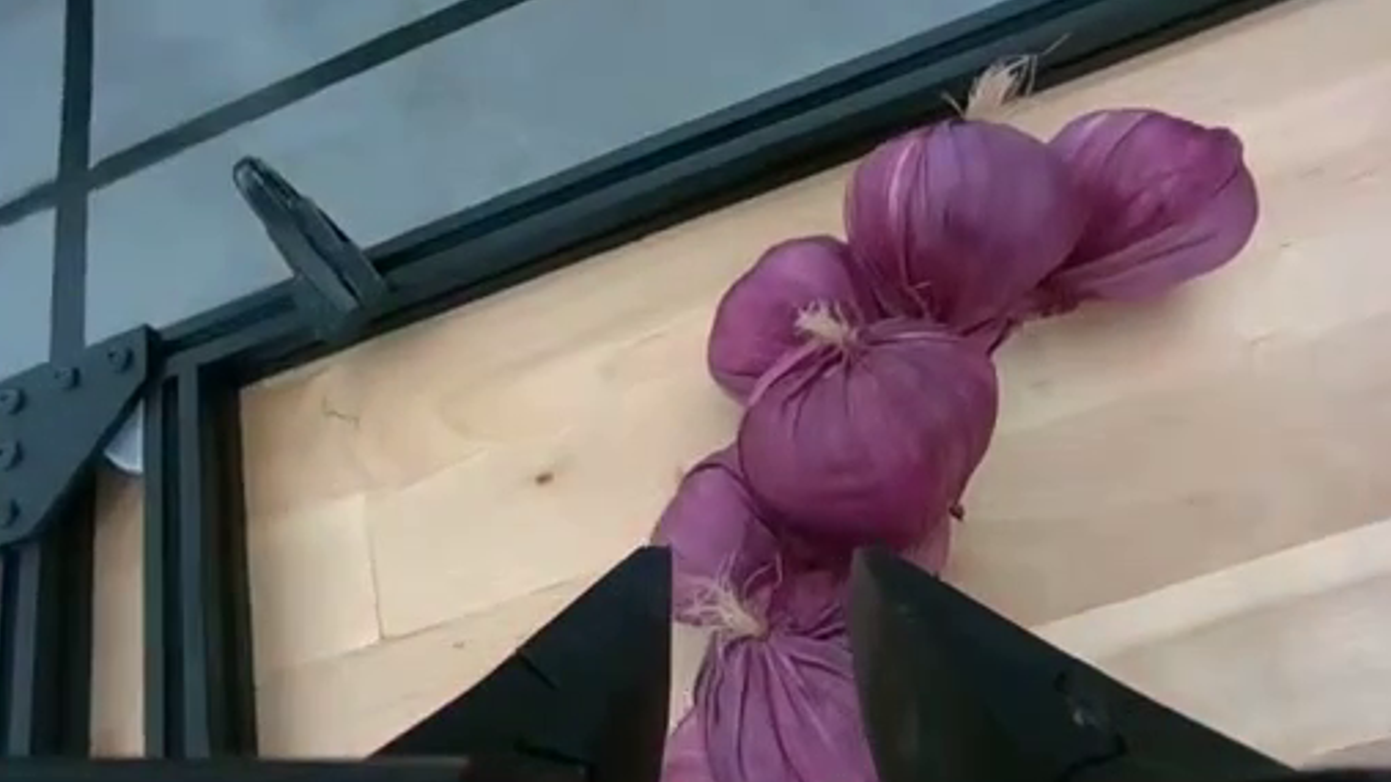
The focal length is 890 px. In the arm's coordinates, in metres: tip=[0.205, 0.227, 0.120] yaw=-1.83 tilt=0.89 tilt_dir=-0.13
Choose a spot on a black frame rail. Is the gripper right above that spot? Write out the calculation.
Black frame rail: pixel (174, 495)
Going straight down, the gripper lands at: (788, 720)
Offset right in the picture: about -0.184 m
Offset up in the picture: about 0.087 m
Picture right, in the arm's axes = (cos(yaw), sin(yaw)) = (cos(-1.83), sin(-1.83)) = (-0.256, -0.967)
Picture up, in the arm's axes = (-sin(yaw), cos(yaw)) = (0.967, -0.256)
Move = offset right * picture right + offset up * picture up = -0.184 * (-0.256, -0.967) + 0.087 * (0.967, -0.256) = (0.131, 0.156) m
Target = tip + move = (0.205, 0.227) + (0.131, 0.156) = (0.336, 0.383) m
Length of the move = sqrt(0.131^2 + 0.156^2) = 0.204 m
Lined up (within 0.02 m)? 0.204 >= 0.02, so no
